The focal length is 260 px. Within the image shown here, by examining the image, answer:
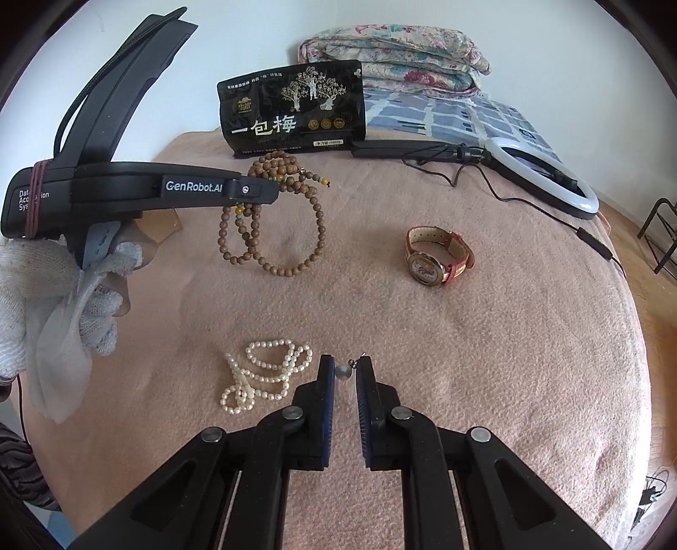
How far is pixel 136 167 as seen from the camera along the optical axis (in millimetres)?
64

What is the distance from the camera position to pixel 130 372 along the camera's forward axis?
165 mm

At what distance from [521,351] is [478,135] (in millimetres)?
578

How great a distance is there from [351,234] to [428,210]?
9.5 cm

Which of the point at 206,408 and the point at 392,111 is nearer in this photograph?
the point at 206,408

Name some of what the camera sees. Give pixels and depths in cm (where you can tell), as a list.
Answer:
- white pearl strand (287,369)
- small grey pearl earring (343,372): 14.0 cm

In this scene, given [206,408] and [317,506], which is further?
[206,408]

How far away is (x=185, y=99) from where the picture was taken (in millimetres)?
466

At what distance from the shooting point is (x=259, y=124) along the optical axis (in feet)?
1.109

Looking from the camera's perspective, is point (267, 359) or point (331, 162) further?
point (331, 162)

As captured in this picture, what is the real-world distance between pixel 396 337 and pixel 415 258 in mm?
67

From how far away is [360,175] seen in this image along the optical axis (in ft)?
1.033

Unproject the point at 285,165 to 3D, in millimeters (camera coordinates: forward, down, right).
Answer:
(177, -97, -42)

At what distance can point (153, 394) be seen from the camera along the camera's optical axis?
6.13 inches

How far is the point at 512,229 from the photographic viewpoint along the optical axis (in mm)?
248

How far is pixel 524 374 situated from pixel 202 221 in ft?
1.200

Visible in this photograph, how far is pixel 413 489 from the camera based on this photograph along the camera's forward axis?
0.156 feet

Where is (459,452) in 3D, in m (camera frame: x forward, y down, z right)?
(0.063, 0.048, 0.036)
